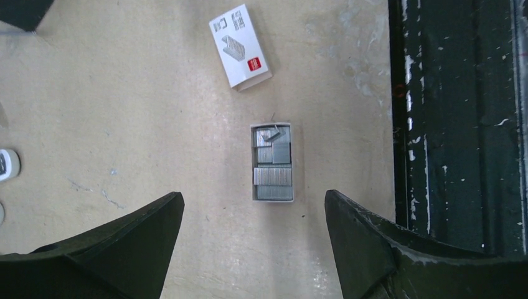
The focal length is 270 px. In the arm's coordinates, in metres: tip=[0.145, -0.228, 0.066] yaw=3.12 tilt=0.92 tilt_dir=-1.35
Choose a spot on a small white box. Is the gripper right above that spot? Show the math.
Small white box: at (248, 71)
Spot straight below the gripper: (274, 190)
Gap right in the picture ~ -0.018 m
Gap up in the picture ~ 0.084 m
Picture right, in the arm's axes = (cos(yaw), sin(yaw)) = (cos(3.12), sin(3.12)) = (-1.000, 0.022)
Picture up, in the arm's axes = (-sin(yaw), cos(yaw)) = (-0.022, -1.000)
Move = gap right * picture right + gap up * picture up = -0.018 * (-1.000, 0.022) + 0.084 * (-0.022, -1.000) = (0.016, -0.084) m
New position = tip + move = (0.145, -0.228) + (0.016, -0.084) = (0.161, -0.312) m
Distance to move = sqrt(0.016**2 + (-0.084)**2) = 0.086 m
Lined up (within 0.02 m)? 0.086 >= 0.02, so no
